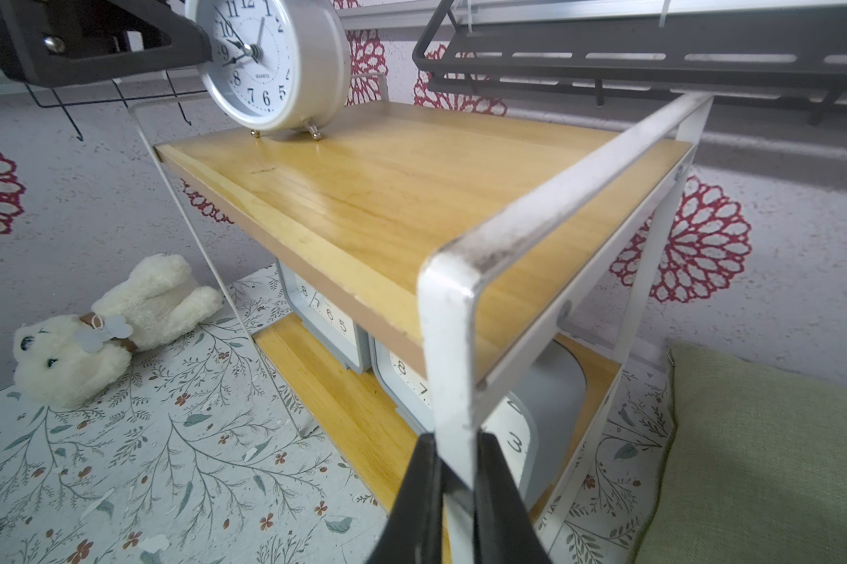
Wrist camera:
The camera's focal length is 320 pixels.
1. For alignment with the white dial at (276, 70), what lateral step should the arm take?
4.5 inches left.
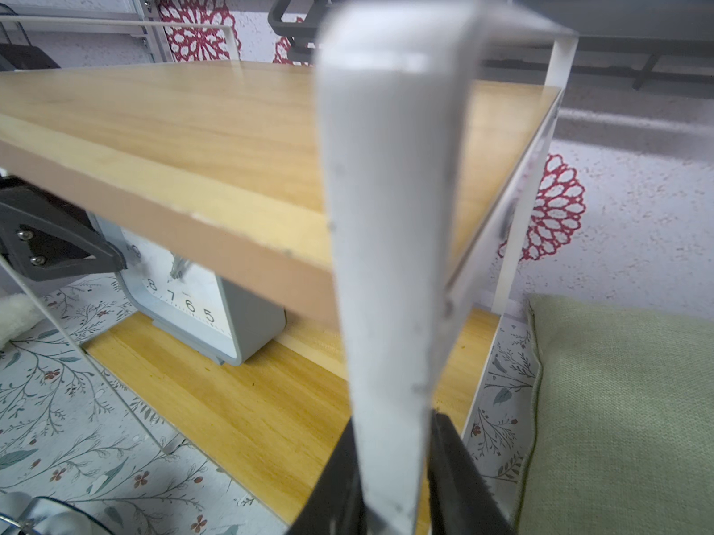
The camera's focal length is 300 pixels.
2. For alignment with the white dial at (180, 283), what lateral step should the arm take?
6.6 inches left.
